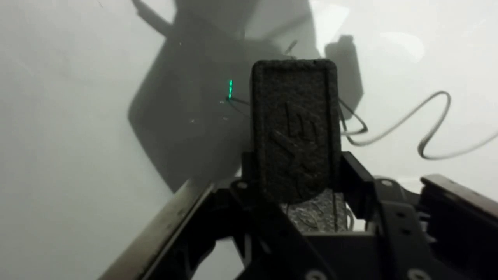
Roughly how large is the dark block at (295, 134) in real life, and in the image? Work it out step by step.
True size ≈ 8.1 cm
Opposite edges: (292, 59), (298, 202)
Size in pixels = √((298 − 292)² + (202 − 59)²) = 143 px
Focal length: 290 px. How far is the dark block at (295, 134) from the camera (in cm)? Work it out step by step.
Depth = focal length × true size ÷ size in pixels = 290 × 8.1 ÷ 143 = 16.4 cm
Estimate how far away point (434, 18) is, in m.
0.227
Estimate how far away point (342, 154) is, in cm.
15.8
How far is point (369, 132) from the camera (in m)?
0.229
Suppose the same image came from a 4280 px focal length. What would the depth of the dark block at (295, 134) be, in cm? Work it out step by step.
Depth = focal length × true size ÷ size in pixels = 4280 × 8.1 ÷ 143 = 242.4 cm
